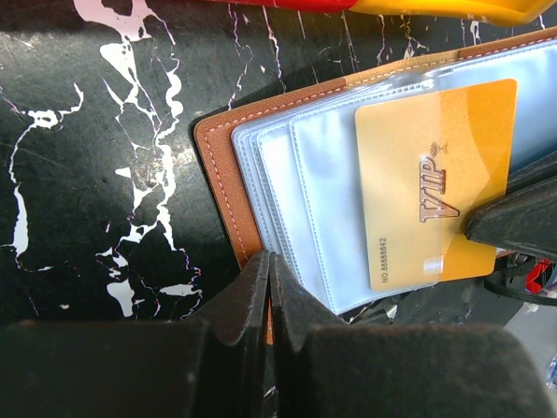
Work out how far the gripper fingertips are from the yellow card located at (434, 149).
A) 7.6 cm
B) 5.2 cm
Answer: A) 7.6 cm
